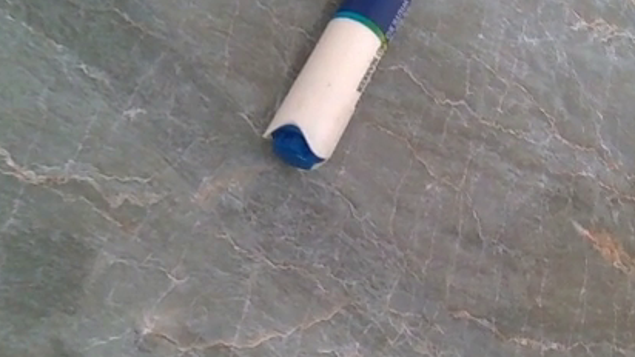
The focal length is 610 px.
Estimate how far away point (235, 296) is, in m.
0.178
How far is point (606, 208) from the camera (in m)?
0.253
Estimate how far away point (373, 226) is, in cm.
20.1
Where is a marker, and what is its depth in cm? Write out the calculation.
Location: (313, 116)
Edge pixels: (341, 5), (392, 34)
Apparent size = √((392 - 341)² + (34 - 5)²) = 59 px
Physical size ≈ 1.8 cm
Depth = focal length × physical size / apparent size = 610 × 1.8 / 59 = 18.6 cm
